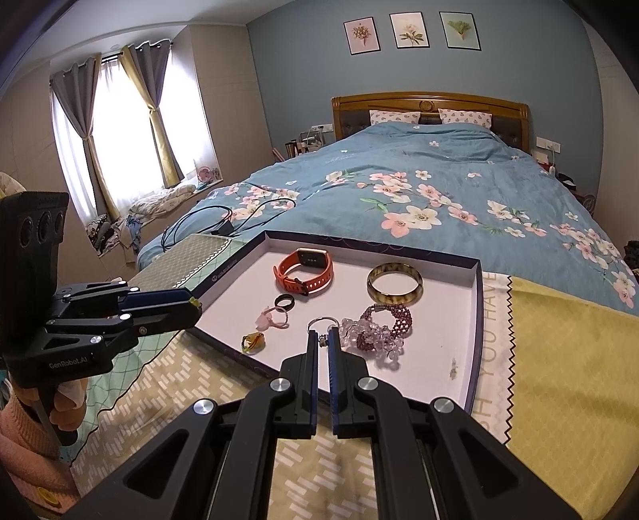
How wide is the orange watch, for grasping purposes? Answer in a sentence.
My estimate is 0.068 meters.
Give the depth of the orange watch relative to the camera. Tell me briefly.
Close to 0.312 meters.
